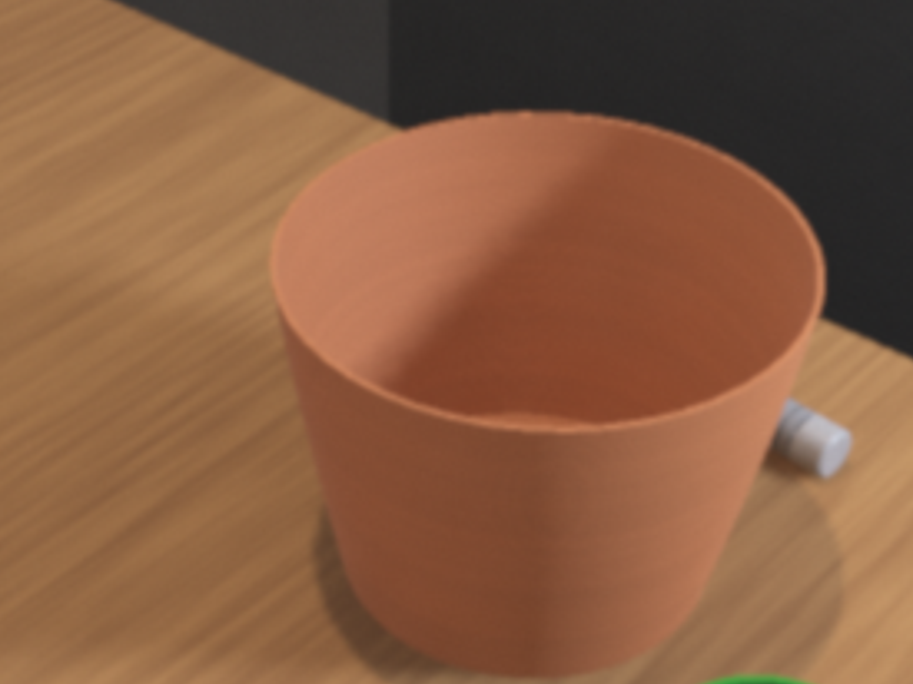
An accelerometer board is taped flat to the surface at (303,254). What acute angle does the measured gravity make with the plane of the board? around 7 deg
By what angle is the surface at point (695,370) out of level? around 80 deg
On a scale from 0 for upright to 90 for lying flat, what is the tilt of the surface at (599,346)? around 10 deg
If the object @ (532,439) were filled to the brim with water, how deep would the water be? around 10.4 cm
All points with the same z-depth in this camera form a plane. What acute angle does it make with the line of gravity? around 37 deg
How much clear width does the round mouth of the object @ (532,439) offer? around 14.6 cm
